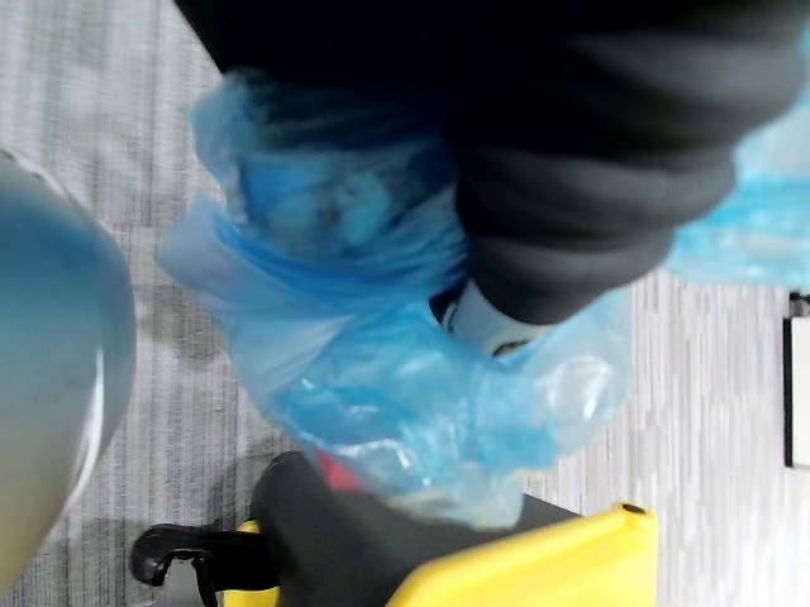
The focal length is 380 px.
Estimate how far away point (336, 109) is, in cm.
6.6
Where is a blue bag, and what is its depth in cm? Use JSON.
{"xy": [333, 245], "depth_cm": 8.9}
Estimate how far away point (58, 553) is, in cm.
45.1
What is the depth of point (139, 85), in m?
0.485
